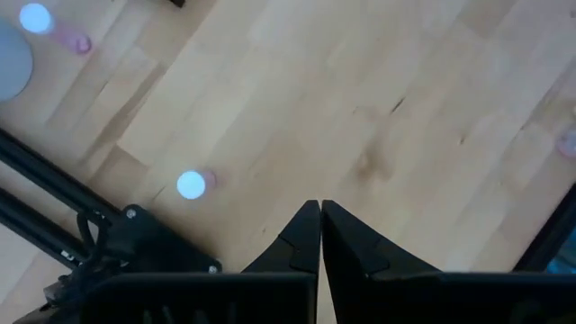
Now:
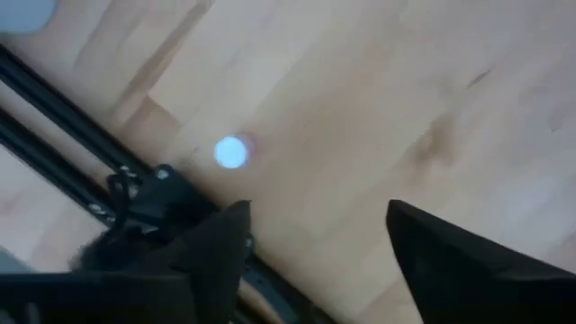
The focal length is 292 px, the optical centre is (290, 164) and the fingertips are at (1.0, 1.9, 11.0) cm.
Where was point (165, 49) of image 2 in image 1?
[131, 105]
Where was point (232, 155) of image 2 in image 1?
[193, 187]
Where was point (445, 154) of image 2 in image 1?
[381, 171]
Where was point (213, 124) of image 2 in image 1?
[176, 164]
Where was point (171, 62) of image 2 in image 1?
[136, 115]
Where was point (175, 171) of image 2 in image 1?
[144, 210]
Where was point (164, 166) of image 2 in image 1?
[132, 206]
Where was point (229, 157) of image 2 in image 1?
[190, 189]
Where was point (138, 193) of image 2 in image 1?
[108, 233]
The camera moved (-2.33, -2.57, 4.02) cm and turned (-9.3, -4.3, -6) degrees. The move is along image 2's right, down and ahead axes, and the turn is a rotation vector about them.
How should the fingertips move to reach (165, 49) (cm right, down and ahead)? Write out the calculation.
Same point in image 1: (131, 105)
Lens distortion: small
Corrected for the turn = (131, 105) rotated by (9.3, 4.3, 6) degrees = (161, 41)
Disparity in y = 41 - 49 = -8 px, too small to triangulate
Estimated depth ≈ 29.1 cm
Right of the camera = (x - centre x) × depth / focal length = (165 - 290) × 29.1 / 292 = -12.5 cm
Down from the camera = (y - centre y) × depth / focal length = (49 - 164) × 29.1 / 292 = -11.5 cm
Offset = (right, down, depth) - fingertips = (-12.5, -11.5, 29.1) - (1.0, 1.9, 11.0) = (-13.5, -13.4, 18.1) cm
Is that point where the fingertips would close? no
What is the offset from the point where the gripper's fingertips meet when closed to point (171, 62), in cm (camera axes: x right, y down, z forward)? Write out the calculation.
Same point in image 1: (136, 115)
Lens distortion: small
Corrected for the turn = (136, 115) rotated by (9.3, 4.3, 6) degrees = (165, 52)
Disparity in y = 52 - 62 = -10 px
Pixels from centre = 52 - 164 = -112 px
Depth = (focal length × move down - pixels from centre × move ahead) / disparity = (292 × (-2.57) - (-112) × 4.02) / (-10) = (-750.44 - (-450.24)) / (-10) = -300.2 / (-10) = 30.0 cm
Right of the camera ≈ -12.4 cm
Down from the camera ≈ -10.6 cm
Offset = (right, down, depth) - fingertips = (-12.4, -10.6, 30.0) - (1.0, 1.9, 11.0) = (-13.4, -12.5, 19.0) cm
Is that point where the fingertips would close? no
